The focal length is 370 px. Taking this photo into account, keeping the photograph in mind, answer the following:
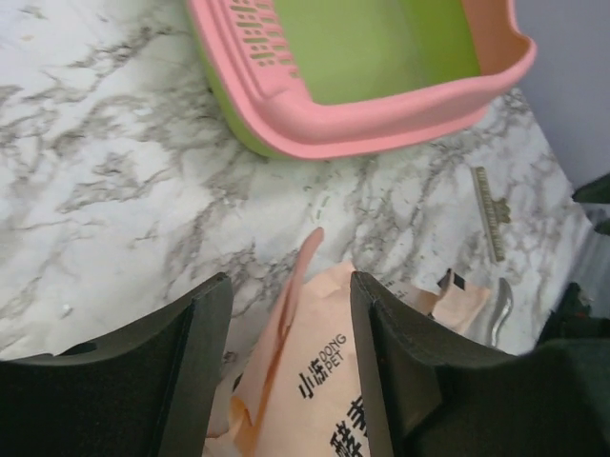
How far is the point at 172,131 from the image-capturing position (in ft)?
1.12

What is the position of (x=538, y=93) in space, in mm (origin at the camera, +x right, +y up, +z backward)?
(427, 260, -687)

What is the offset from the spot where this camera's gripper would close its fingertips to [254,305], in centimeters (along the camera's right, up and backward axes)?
(-4.5, -5.0, -20.9)

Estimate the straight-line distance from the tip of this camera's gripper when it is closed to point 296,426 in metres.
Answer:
0.08

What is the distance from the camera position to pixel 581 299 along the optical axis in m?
0.67

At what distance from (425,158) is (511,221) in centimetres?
20.6

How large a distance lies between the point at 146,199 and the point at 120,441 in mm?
285

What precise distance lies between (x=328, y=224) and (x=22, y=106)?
0.948ft

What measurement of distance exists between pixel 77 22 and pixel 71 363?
360 mm

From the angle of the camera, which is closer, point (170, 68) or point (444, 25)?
point (170, 68)

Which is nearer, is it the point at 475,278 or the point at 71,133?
the point at 71,133

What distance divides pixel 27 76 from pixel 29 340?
20.2 centimetres

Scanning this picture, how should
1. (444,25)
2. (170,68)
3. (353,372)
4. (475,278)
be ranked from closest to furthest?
1. (353,372)
2. (170,68)
3. (444,25)
4. (475,278)

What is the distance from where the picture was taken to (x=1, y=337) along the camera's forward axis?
259mm

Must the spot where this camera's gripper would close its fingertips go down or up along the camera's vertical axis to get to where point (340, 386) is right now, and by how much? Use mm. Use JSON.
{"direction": "down", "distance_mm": 70}

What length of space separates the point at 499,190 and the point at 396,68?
262mm

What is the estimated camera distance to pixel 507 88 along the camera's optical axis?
0.39m

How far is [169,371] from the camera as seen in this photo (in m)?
0.08

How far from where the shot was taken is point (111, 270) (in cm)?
30.0

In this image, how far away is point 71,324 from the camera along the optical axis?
28.1 cm

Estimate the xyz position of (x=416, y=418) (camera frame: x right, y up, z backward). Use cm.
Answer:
(1.9, -3.2, -6.4)

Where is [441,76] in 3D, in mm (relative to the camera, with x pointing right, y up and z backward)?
(183, 216, -511)

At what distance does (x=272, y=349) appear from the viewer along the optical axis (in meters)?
0.20

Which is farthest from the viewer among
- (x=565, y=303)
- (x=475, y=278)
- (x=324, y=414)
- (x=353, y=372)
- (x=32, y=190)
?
(x=565, y=303)

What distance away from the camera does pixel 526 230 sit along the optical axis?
61.9 cm

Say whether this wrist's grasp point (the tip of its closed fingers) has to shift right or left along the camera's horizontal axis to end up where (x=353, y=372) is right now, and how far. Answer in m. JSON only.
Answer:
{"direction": "right", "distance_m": 0.035}

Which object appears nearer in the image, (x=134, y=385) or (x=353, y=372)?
(x=134, y=385)
